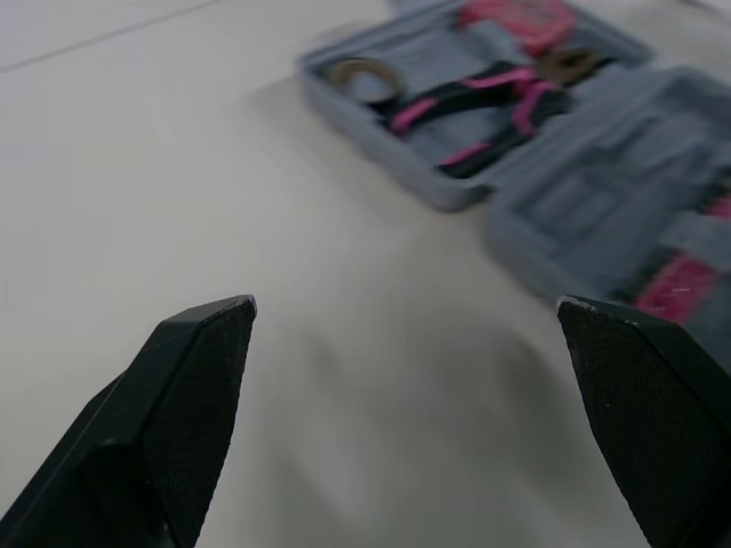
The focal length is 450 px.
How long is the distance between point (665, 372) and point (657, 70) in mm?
273

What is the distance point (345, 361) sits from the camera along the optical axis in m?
0.155

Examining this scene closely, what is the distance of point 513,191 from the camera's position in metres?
0.193

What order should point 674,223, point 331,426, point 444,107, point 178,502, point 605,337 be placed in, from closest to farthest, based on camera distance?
point 178,502
point 605,337
point 331,426
point 674,223
point 444,107

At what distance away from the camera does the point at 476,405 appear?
0.497 feet

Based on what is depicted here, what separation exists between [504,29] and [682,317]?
202mm

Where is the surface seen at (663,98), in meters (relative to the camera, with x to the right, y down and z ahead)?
(0.170, -0.100, 0.255)

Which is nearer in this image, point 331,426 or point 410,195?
point 331,426

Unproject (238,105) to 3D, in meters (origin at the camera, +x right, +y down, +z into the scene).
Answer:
(-0.068, -0.088, 0.236)

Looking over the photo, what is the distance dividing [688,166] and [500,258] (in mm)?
120

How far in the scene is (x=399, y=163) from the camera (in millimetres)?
204

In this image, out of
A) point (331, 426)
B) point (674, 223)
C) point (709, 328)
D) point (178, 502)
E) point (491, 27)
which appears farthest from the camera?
point (491, 27)

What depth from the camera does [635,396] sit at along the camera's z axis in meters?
0.074

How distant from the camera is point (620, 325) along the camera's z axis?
8.0 cm

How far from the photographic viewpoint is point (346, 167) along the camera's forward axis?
0.215m

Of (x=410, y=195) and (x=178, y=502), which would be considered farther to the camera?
(x=410, y=195)

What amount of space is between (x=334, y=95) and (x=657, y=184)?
6.43 inches

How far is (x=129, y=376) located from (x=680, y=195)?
241mm

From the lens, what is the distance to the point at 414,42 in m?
0.268

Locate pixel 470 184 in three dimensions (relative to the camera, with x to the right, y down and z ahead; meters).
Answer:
(0.045, -0.039, 0.195)

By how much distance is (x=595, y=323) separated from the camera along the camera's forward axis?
0.289ft

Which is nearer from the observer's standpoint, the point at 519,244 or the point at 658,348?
the point at 658,348

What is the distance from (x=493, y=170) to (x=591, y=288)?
6.6 cm
